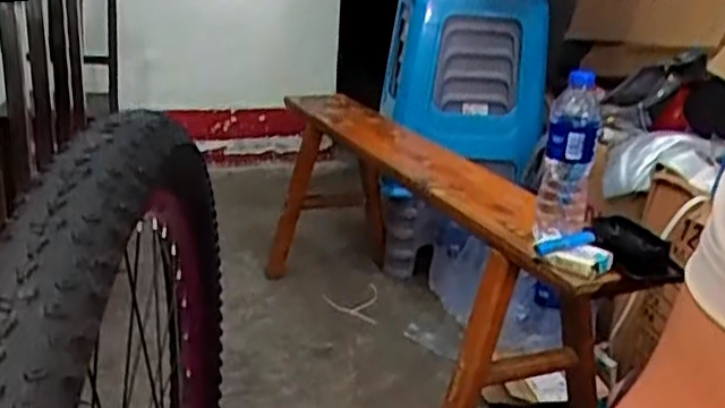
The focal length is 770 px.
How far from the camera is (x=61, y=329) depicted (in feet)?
0.925

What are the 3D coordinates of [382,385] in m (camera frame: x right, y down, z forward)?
(0.037, 0.341, 1.440)

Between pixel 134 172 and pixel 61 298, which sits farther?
pixel 134 172

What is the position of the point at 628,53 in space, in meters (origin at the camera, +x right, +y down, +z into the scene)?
(0.764, -0.431, 2.210)

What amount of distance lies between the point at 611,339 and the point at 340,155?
1701 mm

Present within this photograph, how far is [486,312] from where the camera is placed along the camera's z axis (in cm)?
108.1

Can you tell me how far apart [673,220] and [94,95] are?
59.08 inches

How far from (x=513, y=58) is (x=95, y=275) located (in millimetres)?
1747

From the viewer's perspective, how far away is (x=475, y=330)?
3.578 feet

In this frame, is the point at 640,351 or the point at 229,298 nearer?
the point at 640,351

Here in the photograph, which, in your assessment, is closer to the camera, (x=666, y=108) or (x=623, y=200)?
(x=623, y=200)

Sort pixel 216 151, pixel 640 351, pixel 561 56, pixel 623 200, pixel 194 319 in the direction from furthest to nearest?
pixel 216 151 > pixel 561 56 > pixel 623 200 > pixel 640 351 > pixel 194 319

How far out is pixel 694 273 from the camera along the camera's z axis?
301mm

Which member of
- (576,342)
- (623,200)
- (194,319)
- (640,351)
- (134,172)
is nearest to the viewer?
(134,172)

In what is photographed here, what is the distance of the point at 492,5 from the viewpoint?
188.7 centimetres

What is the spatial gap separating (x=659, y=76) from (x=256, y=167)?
1489mm

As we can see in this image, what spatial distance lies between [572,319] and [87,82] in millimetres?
1391

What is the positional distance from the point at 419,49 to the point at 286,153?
1125mm

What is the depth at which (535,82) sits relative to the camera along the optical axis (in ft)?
6.128

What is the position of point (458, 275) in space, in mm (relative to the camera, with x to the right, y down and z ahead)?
(201, 151, 1611)

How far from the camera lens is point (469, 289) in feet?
5.272

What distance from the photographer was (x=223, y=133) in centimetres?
265.9

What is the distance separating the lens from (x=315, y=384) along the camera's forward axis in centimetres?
136.5
